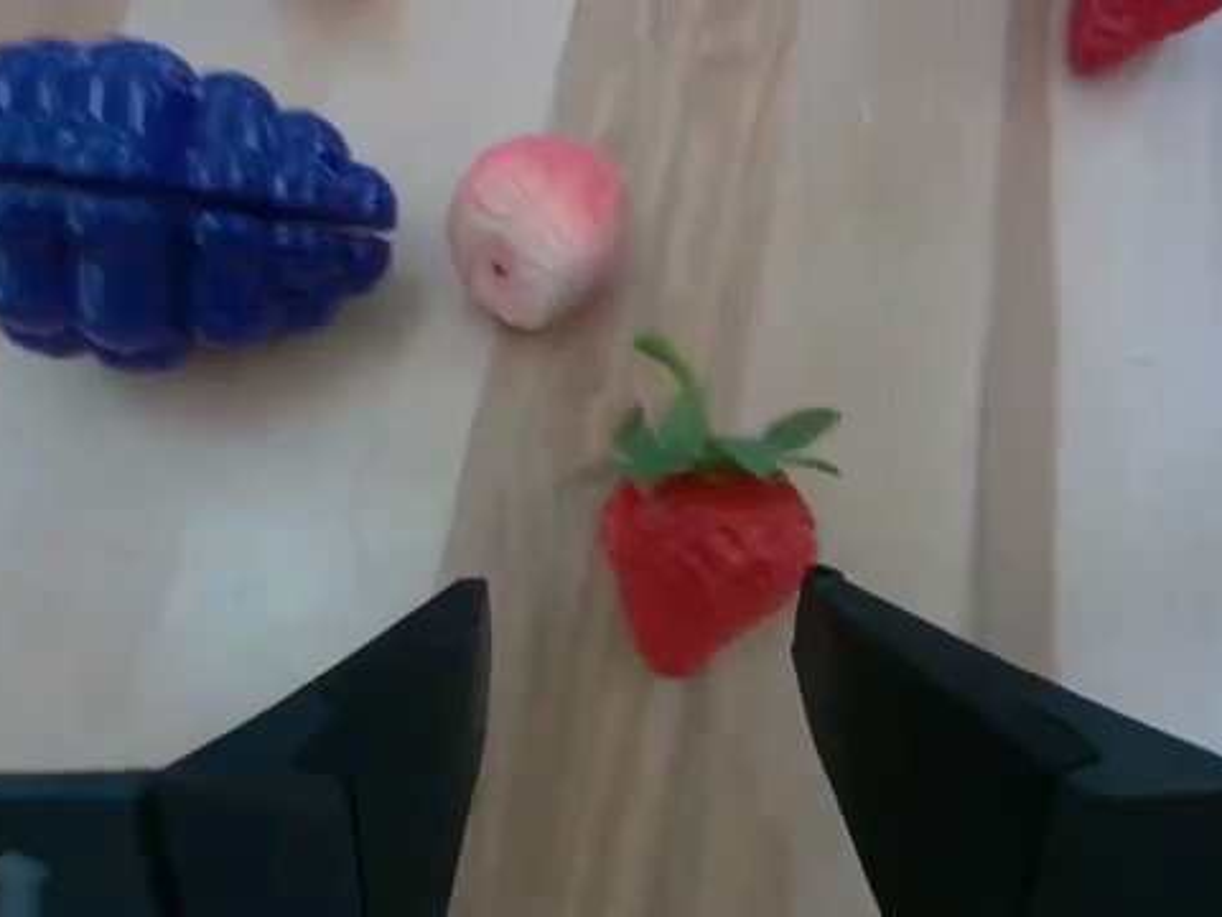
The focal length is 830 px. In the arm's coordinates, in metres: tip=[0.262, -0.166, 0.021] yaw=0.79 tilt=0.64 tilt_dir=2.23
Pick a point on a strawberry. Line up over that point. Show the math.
Strawberry: pixel (706, 541)
Spot straight below the gripper: (610, 627)
Gap right in the image ≈ 0.010 m
Gap up in the image ≈ 0.010 m
Image right, in the arm's axes = (cos(yaw), sin(yaw)) = (cos(0.79), sin(0.79)) = (0.704, 0.710)
Image up, in the arm's axes = (-sin(yaw), cos(yaw)) = (-0.710, 0.704)
Move = gap right × image right + gap up × image up = 0.010 × (0.704, 0.710) + 0.010 × (-0.710, 0.704) = (0.000, 0.014) m
Goal = tip + move = (0.262, -0.166) + (0.000, 0.014) = (0.262, -0.152) m
Length of the move = √(0.000² + 0.014²) = 0.014 m
Lined up to begin with (within 0.02 m)? 0.014 < 0.02, so yes
